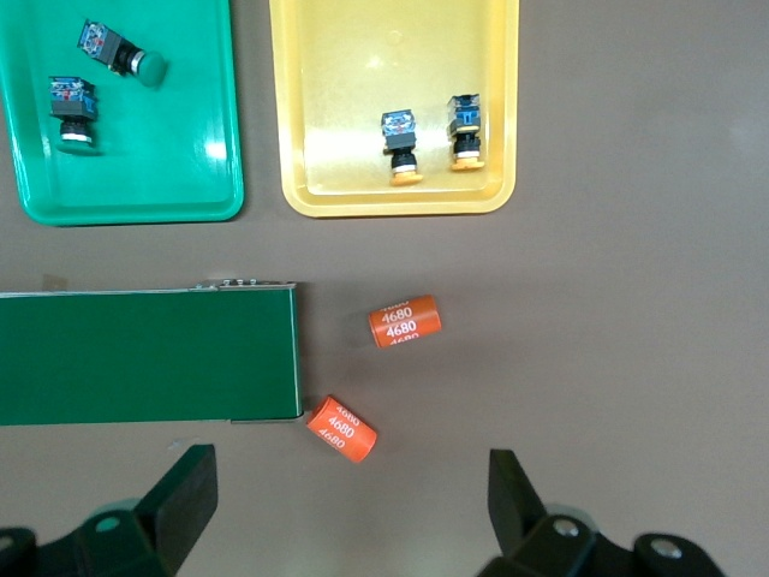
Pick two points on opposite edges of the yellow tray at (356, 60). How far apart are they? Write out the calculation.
Physical size ≈ 26.5 cm
Edges: (278, 108), (516, 108)
Size in the image = 516 − 278 = 238 px
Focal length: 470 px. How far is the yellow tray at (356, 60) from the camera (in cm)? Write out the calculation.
Distance from the camera = focal length × physical size ÷ size in the image = 470 × 26.5 ÷ 238 = 52.3 cm
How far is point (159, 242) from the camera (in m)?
0.56
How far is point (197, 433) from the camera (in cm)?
60.7
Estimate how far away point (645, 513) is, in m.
0.64
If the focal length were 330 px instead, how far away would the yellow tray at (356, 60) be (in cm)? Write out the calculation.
Distance from the camera = focal length × physical size ÷ size in the image = 330 × 26.5 ÷ 238 = 36.7 cm
